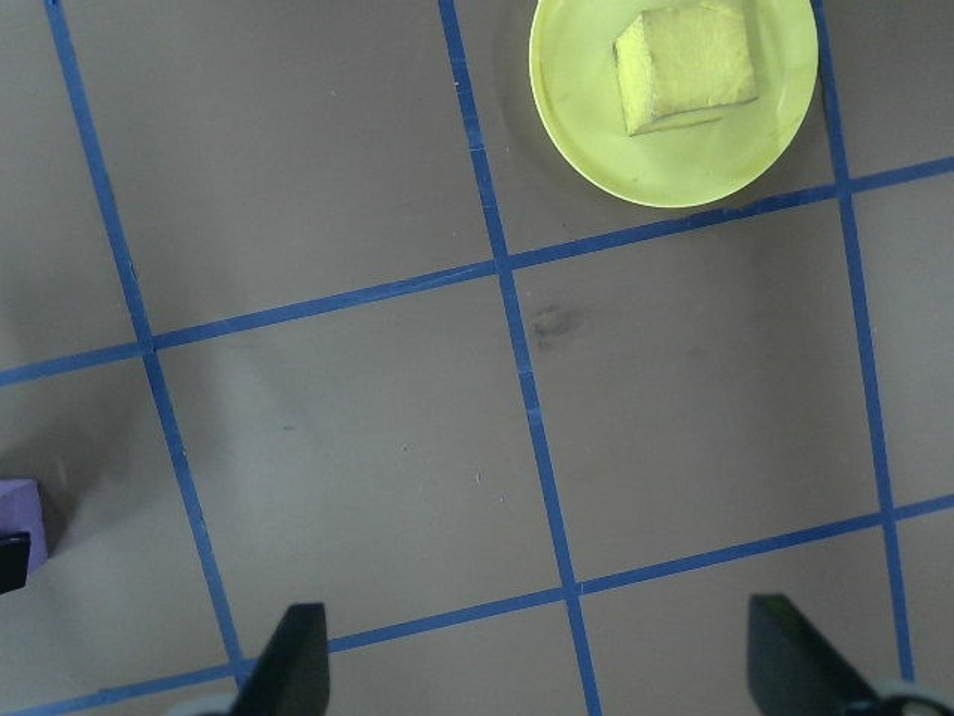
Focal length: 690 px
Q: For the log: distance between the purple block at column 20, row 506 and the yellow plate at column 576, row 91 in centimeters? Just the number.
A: 45.2
